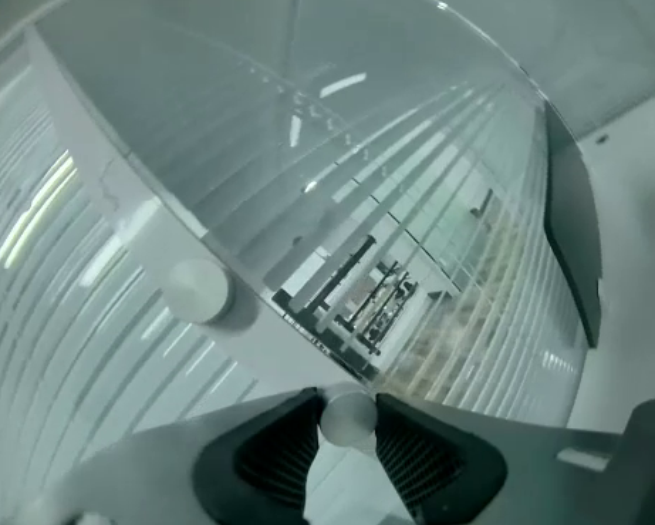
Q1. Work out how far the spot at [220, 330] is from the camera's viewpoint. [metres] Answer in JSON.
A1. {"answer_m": 0.096}

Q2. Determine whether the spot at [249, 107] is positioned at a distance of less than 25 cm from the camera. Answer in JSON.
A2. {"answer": true}

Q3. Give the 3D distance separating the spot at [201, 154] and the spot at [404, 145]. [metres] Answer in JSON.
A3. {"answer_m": 0.181}

